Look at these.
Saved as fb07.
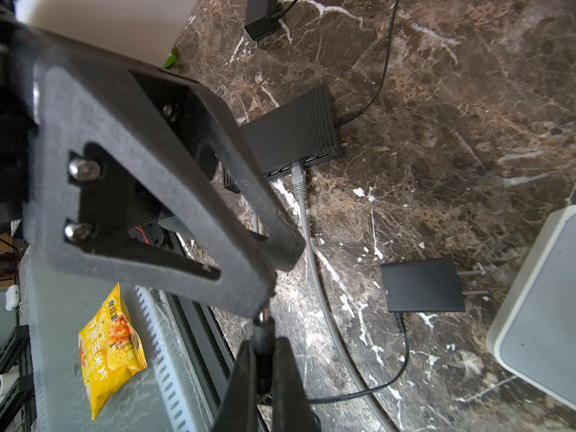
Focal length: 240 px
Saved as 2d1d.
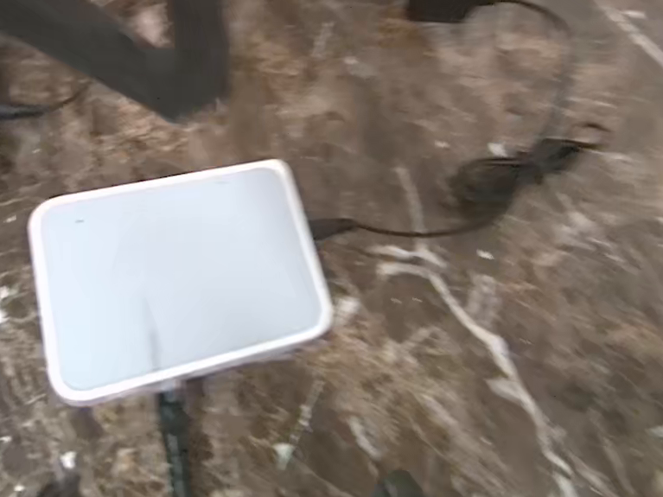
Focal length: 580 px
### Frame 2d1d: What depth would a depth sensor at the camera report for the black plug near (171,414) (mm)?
216 mm

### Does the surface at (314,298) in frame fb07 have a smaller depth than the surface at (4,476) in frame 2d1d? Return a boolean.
false

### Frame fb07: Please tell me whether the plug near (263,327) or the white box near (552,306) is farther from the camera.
the white box

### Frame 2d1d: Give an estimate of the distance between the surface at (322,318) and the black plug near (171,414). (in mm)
65 mm

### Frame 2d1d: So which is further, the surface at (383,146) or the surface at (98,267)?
the surface at (383,146)

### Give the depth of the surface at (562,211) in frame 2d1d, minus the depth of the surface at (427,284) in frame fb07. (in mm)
130 mm

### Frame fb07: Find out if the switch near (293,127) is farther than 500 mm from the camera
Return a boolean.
false

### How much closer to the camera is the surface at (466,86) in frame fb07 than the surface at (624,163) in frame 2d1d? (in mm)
126 mm

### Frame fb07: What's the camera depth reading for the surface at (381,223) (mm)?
228 mm

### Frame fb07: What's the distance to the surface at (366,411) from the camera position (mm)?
211 mm

